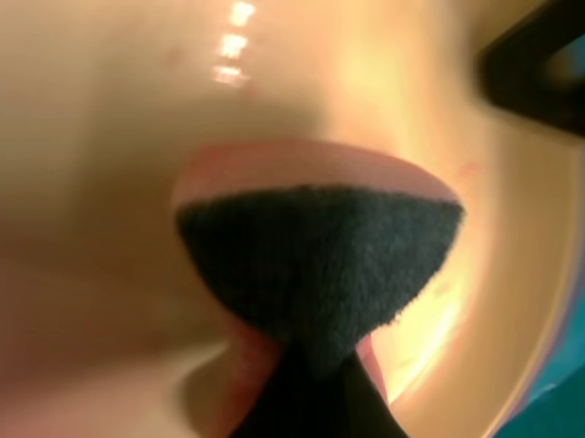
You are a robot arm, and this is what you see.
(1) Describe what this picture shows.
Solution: A blurry close-up shows a pink object with a dark layer, apparently a sponge, against a shiny, cream-coloured curved surface, with black parts at the edges.
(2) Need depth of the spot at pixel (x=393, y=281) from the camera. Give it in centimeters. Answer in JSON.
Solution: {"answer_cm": 7.6}
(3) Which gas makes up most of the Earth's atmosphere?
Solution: Nitrogen makes up most of the Earth's atmosphere.
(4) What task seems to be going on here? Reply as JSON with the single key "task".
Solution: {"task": "handling or wiping with a sponge"}
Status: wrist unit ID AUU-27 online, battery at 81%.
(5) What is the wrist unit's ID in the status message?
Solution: The wrist unit's ID is AUU-27.
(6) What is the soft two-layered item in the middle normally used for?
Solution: Scrubbing and cleaning
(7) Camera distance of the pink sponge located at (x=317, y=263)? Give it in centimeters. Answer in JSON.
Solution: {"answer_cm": 7.2}
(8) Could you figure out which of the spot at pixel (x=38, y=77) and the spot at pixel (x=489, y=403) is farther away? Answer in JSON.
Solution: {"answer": "spot at pixel (x=489, y=403)"}
